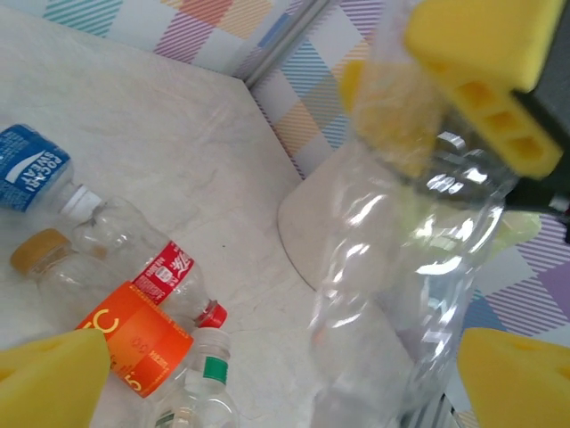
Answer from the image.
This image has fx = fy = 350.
Trimming the image from the bottom edge upward, which of the orange-label bottle at (134, 343) or the blue-label bottle at (31, 174) stays visible longer?
The blue-label bottle.

Ranking the objects by how close they appear to the image's bottom edge, closest first, does the blue-label bottle at (31, 174) rank above the red-label bottle at (168, 273)?
No.

Relative to the gripper in the camera image, which side does the blue-label bottle at (31, 174) occupy, left or right?
Left.

Always grabbing the rightmost remaining item in view, which of the red-label bottle at (168, 273) or the blue-label bottle at (31, 174) gets picked second?
The blue-label bottle.

If the picture were flipped upside down, would the orange-label bottle at (134, 343) be above the red-label bottle at (168, 273)?
Yes.

